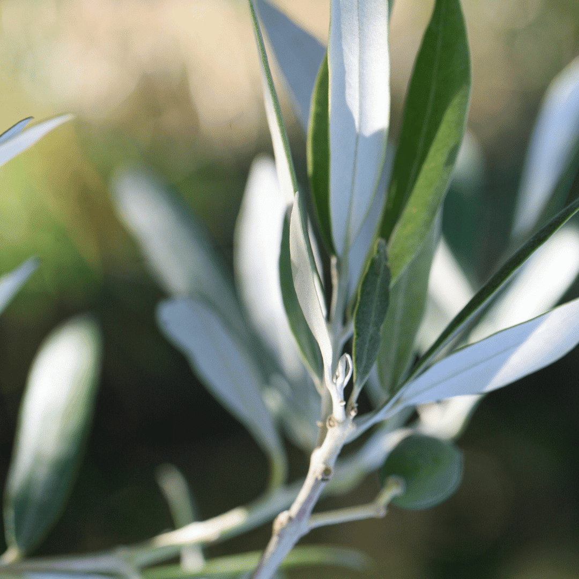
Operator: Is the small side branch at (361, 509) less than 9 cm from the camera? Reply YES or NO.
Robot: NO
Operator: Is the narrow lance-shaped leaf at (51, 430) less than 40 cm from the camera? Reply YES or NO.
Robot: YES
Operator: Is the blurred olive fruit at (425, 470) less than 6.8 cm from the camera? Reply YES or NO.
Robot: NO
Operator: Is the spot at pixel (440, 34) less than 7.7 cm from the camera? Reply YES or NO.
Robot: NO
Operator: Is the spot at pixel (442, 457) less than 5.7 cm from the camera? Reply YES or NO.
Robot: NO
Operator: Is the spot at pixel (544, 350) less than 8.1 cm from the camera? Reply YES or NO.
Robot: NO
